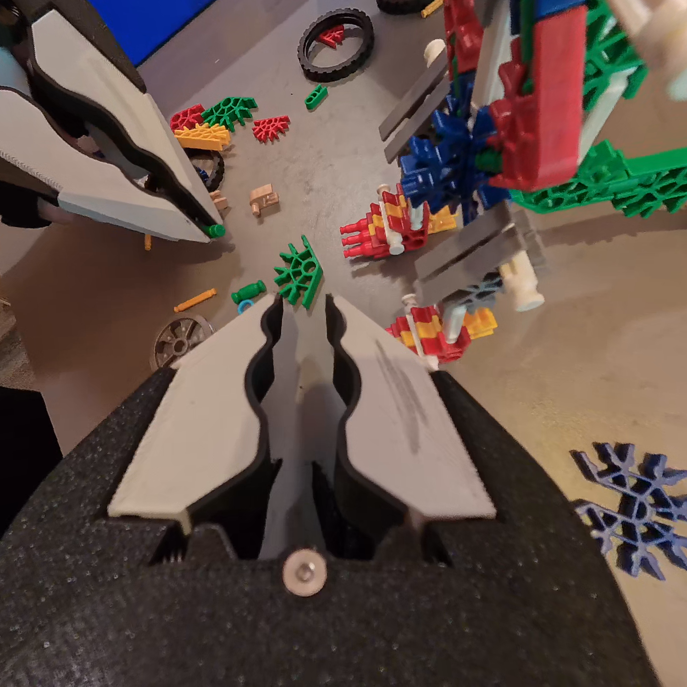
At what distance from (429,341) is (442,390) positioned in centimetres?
4.7

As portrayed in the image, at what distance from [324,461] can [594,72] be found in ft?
0.466

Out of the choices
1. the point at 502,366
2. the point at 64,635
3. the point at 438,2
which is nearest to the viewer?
the point at 64,635

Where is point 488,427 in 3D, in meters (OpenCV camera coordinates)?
(0.031, 0.018, 0.084)

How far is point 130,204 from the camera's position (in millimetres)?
152

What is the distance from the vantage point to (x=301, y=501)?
153 millimetres

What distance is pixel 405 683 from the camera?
0.043m

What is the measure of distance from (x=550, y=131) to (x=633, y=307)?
112 mm

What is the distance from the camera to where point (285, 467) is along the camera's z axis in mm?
158

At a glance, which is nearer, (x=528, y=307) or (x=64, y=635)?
(x=64, y=635)

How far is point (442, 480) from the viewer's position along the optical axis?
71 mm

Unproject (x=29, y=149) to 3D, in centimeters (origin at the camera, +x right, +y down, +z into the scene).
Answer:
(-12.2, -7.5, 13.0)

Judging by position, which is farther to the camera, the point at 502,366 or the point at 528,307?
the point at 502,366

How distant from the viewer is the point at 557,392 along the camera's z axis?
0.142m

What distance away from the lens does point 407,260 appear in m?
0.171

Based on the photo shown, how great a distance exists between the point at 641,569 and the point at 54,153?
0.824ft

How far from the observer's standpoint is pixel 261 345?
10.2 centimetres

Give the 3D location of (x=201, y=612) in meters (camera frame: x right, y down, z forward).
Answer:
(-0.018, 0.034, 0.046)

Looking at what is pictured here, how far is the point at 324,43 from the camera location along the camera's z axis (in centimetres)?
22.4

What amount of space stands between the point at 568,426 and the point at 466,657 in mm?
112

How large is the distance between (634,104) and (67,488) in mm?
235

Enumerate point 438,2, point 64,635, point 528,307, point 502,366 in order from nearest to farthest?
point 64,635 → point 528,307 → point 502,366 → point 438,2
